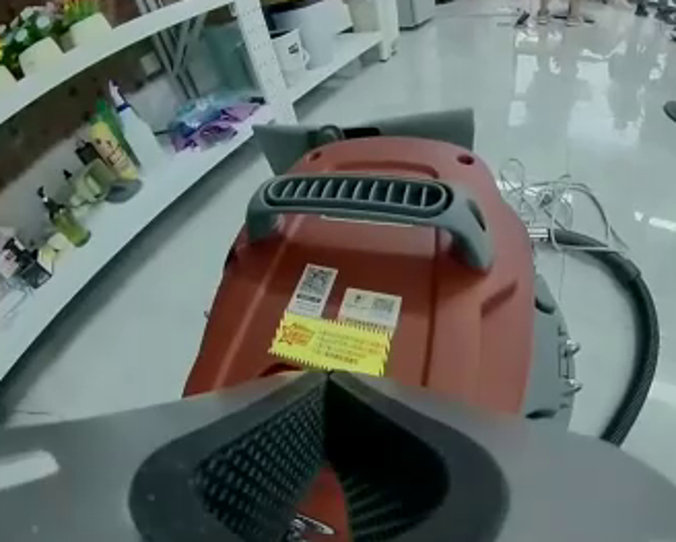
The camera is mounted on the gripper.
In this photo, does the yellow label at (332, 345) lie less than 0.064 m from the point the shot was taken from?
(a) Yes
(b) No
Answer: b
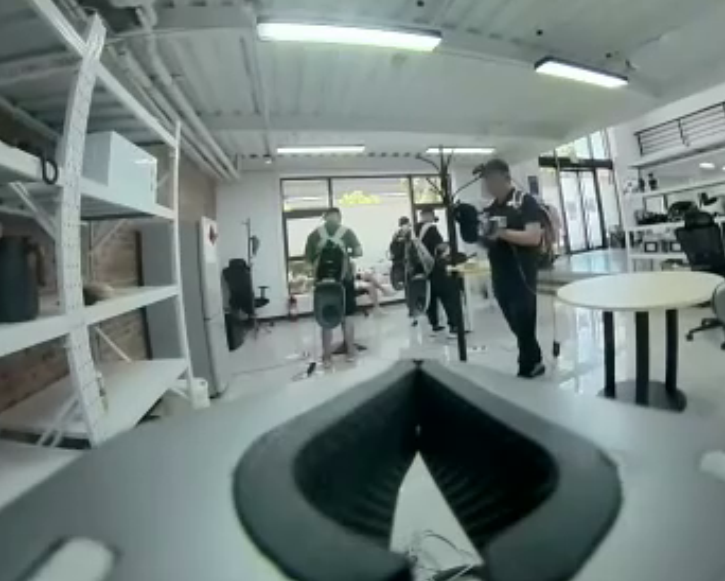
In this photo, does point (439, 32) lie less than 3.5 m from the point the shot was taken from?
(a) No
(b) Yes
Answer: b
